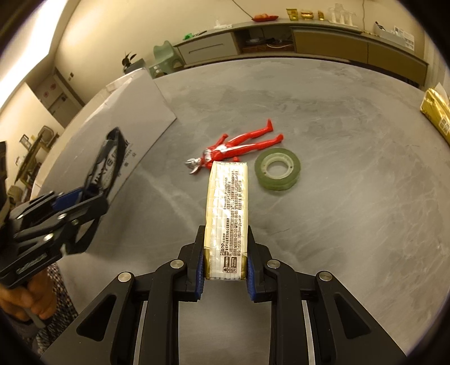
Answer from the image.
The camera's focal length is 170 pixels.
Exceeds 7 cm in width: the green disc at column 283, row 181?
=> no
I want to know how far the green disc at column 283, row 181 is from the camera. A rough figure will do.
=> 16 cm
